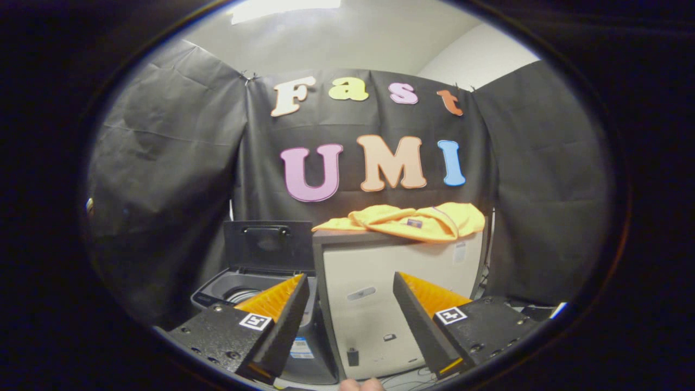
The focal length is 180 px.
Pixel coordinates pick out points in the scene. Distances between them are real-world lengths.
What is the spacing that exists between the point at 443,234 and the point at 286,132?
843 mm

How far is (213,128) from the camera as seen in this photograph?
0.53 metres

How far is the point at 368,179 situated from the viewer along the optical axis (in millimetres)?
775

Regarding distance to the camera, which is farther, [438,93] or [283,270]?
[438,93]

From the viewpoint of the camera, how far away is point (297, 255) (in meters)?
0.56

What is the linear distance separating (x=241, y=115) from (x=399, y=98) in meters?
0.88

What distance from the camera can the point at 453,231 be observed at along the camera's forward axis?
0.871ft

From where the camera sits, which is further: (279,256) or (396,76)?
(396,76)

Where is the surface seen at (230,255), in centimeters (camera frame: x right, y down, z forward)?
(-47.0, 23.5, 54.6)

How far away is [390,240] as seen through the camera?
28.1 centimetres

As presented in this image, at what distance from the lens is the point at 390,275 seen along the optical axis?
0.28 m

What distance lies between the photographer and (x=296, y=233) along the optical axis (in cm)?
56.0

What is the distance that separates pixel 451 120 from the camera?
827mm

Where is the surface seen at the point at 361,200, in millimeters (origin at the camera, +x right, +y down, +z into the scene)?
(43, -13, 796)

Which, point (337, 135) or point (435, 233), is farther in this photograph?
point (337, 135)

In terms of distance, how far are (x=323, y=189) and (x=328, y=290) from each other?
58.5 centimetres

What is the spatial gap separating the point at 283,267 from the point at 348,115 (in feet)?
2.74
